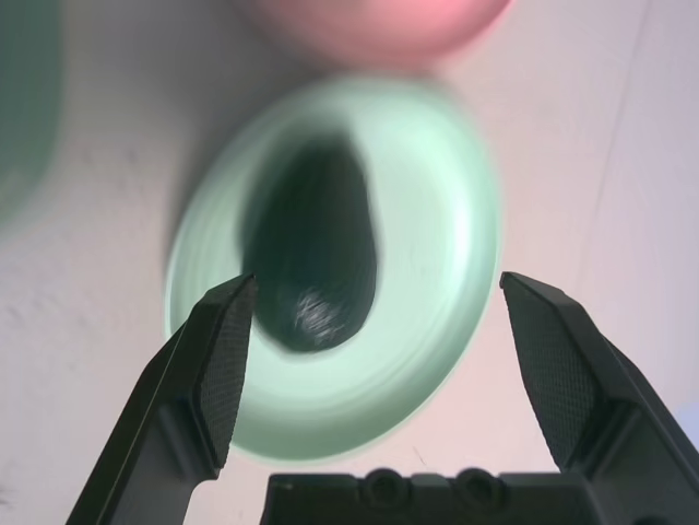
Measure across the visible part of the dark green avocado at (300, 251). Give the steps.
True span: about 6.5 cm
Edges: (244, 261), (374, 239)
Span in the image = sqrt((374 - 244)^2 + (261 - 239)^2) = 132 px
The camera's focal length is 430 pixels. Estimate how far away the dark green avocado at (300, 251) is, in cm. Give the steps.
Distance = focal length * true span / span in the image = 430 * 6.5 / 132 = 21.2 cm
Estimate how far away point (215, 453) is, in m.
0.09
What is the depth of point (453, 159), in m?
0.23
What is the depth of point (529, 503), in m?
0.06
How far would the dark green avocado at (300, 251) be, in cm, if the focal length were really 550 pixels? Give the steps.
Distance = focal length * true span / span in the image = 550 * 6.5 / 132 = 27.1 cm
